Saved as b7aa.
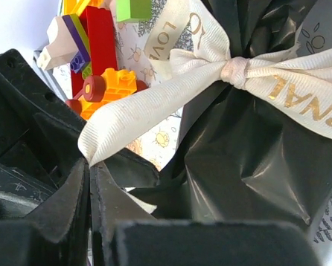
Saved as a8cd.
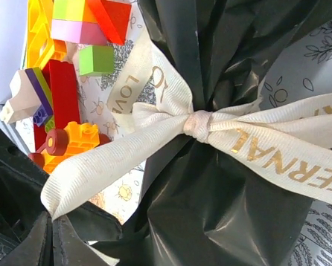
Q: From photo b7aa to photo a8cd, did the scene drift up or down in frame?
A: down
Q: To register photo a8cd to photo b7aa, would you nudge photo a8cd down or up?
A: up
